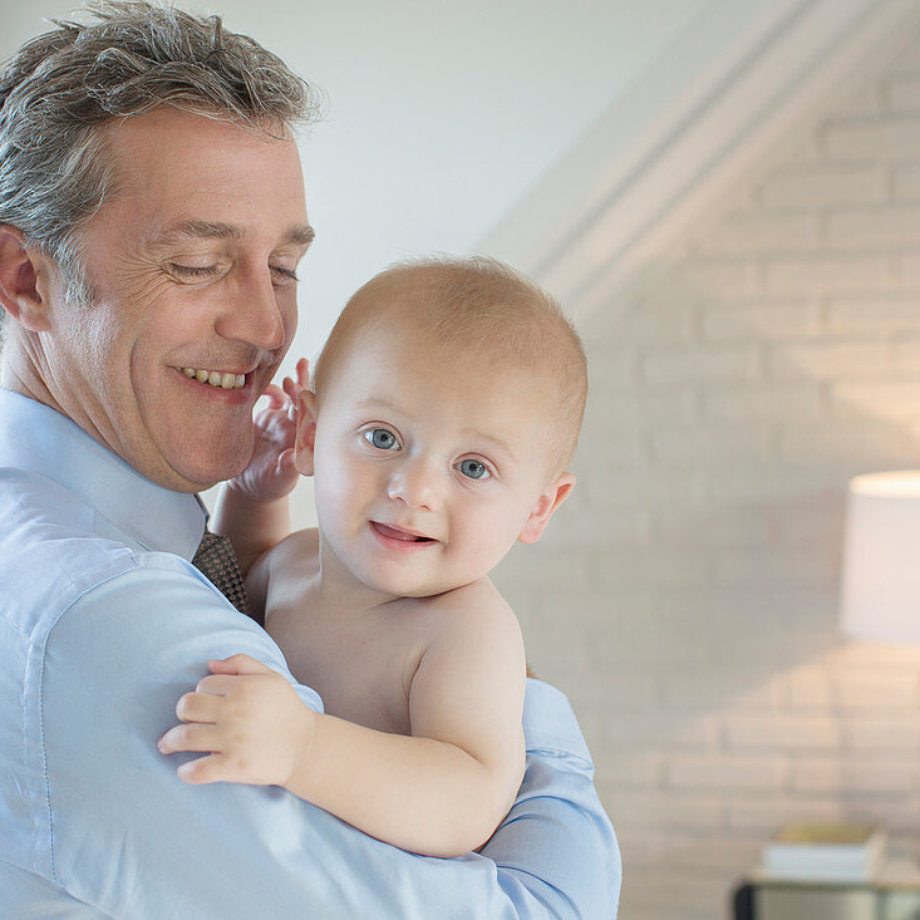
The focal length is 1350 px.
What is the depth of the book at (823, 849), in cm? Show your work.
Opposite edges: (762, 849), (882, 853)
True size ~ 27.4 cm
Apparent size = sqrt((882 - 762)**2 + (853 - 849)**2) = 120 px
Distance from the camera = focal length * true size / apparent size = 1350 * 27.4 / 120 = 308.2 cm
